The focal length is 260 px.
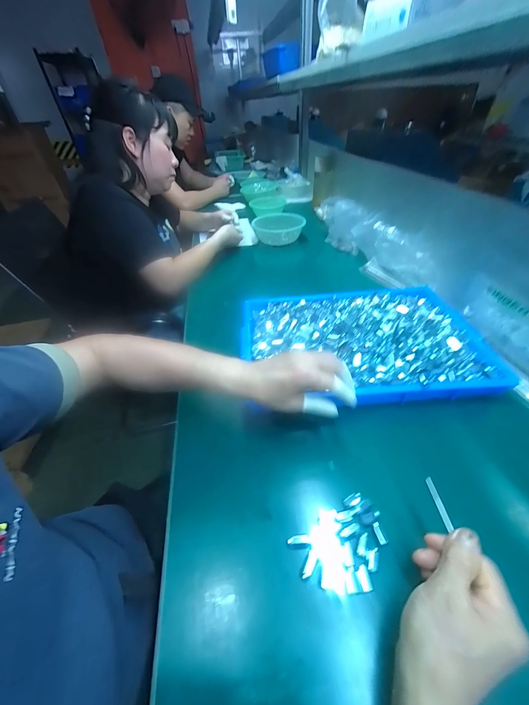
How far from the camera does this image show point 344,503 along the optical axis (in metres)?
0.33

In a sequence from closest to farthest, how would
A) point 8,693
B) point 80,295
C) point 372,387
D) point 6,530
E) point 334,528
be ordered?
point 8,693 → point 6,530 → point 334,528 → point 372,387 → point 80,295

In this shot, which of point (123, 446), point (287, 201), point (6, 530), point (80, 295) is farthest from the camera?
point (287, 201)

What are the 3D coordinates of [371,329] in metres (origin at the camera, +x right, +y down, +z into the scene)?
(0.178, -0.039, 0.439)

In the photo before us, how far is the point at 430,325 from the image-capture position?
46.8 centimetres

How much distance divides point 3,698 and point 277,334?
0.45 m

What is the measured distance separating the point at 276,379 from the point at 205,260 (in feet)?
1.95

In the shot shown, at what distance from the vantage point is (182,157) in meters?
1.48

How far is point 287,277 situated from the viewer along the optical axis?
105.6 cm

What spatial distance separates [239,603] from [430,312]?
0.53 meters

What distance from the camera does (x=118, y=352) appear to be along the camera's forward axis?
35.4 cm

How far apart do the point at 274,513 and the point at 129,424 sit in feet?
3.63

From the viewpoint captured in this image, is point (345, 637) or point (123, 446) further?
point (123, 446)

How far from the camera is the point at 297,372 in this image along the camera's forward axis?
314mm

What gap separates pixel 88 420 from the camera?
1189 millimetres

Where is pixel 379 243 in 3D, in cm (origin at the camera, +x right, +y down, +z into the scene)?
(30.5, -29.1, 69.8)

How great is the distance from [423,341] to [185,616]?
0.48 meters

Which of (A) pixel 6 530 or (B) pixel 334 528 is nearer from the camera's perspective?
(A) pixel 6 530

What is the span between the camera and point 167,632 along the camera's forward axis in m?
0.27

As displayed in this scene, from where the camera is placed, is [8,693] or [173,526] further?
[173,526]

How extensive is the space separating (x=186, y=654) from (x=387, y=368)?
415 millimetres

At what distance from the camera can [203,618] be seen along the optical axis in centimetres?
27.1

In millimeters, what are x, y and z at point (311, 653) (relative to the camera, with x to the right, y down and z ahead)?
(43, 279, 242)
